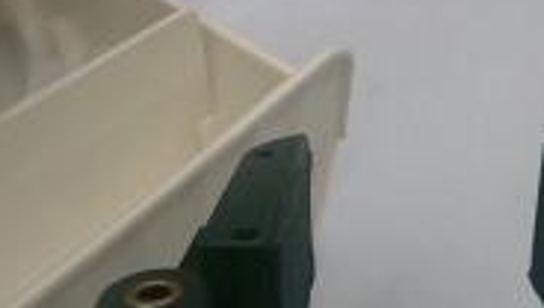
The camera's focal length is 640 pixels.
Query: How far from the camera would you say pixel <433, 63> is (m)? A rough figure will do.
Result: 0.28 m
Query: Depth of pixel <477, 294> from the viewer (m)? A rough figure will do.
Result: 0.20 m
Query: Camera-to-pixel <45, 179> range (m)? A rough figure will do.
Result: 0.19 m
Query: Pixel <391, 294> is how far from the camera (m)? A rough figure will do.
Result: 0.20 m
